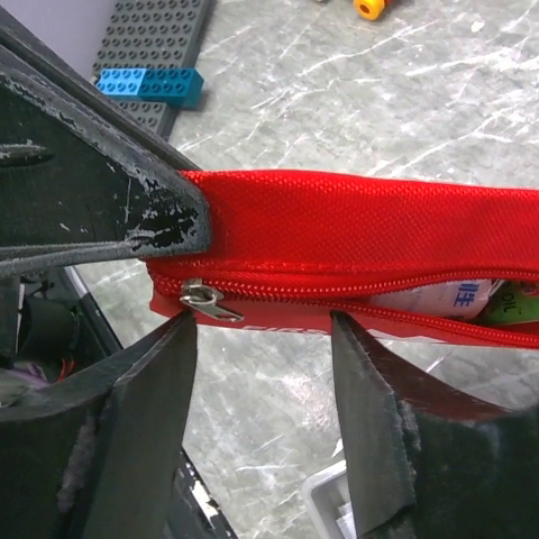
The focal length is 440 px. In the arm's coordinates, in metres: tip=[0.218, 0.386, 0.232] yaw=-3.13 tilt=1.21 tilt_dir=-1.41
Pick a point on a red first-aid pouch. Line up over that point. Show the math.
Red first-aid pouch: pixel (309, 244)
Going straight down, the gripper lands at: (263, 322)
Error right in the image: about 0.029 m
Error up in the image: about 0.011 m
Image right, in the arm's axes = (cos(yaw), sin(yaw)) = (cos(-3.13), sin(-3.13)) = (-1.000, -0.012)
Image up, in the arm's axes = (-sin(yaw), cos(yaw)) = (0.012, -1.000)
Move = error right * image right + error up * image up = 0.029 * (-1.000, -0.012) + 0.011 * (0.012, -1.000) = (-0.029, -0.011) m
Target = tip + move = (0.218, 0.386) + (-0.029, -0.011) = (0.189, 0.375) m
Length of the move = sqrt((-0.029)^2 + (-0.011)^2) = 0.031 m
Already lined up (within 0.02 m)? 0.031 >= 0.02, so no
